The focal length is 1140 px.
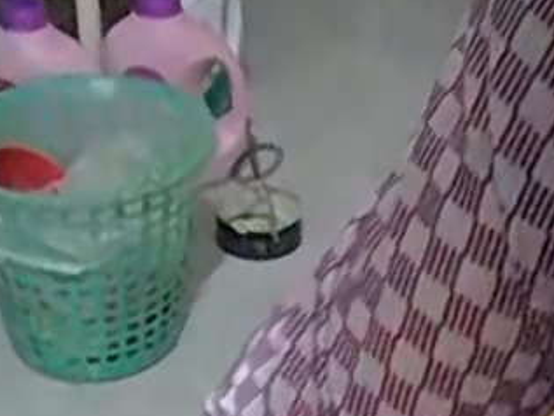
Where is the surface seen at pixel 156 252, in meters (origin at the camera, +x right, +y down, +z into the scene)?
(-0.110, 0.041, 1.038)

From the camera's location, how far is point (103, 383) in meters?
1.097

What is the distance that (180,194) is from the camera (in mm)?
1035

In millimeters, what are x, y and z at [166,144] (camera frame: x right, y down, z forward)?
(-109, -63, 1127)

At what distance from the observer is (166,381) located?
1123 millimetres

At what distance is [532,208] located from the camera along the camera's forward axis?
29.6cm

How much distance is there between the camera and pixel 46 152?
1.075 meters

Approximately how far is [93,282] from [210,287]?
222 millimetres

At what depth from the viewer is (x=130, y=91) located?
1160mm

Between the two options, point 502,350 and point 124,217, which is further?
point 124,217

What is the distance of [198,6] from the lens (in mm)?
1334

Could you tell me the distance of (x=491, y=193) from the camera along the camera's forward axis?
0.300m

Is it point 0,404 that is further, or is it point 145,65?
point 145,65

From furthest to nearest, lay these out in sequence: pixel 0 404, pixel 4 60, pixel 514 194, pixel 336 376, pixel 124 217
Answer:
pixel 4 60 > pixel 0 404 > pixel 124 217 > pixel 336 376 > pixel 514 194

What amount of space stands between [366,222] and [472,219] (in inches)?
2.00

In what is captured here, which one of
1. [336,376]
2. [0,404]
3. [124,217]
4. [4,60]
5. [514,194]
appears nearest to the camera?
[514,194]

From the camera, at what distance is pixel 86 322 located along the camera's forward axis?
3.414ft

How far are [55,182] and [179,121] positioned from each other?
0.475 feet

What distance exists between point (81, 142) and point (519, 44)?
842 millimetres

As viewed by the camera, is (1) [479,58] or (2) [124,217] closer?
(1) [479,58]

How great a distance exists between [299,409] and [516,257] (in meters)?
0.088

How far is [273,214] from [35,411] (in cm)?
37.6

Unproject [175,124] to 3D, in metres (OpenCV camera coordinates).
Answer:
(-0.101, -0.083, 1.142)
